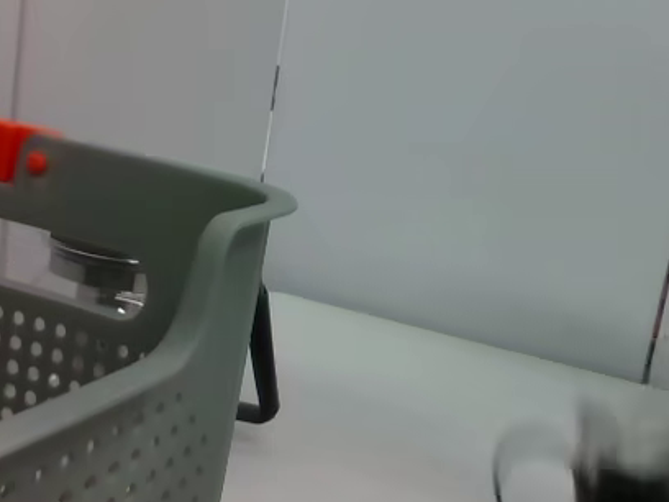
Operator: Who's farther from the camera here, the point at (586,353) or the point at (172,296)?
[A] the point at (172,296)
[B] the point at (586,353)
Robot: [B]
Operator: What depth would a depth sensor at the camera report for the point at (95,261)?
[A] 540 millimeters
[B] 1807 millimeters
[C] 988 millimeters
Robot: [A]
Operator: How far away does the point at (302,309) sit from the point where this was shot?
[A] 1898 millimeters
[B] 900 millimeters
Robot: [B]
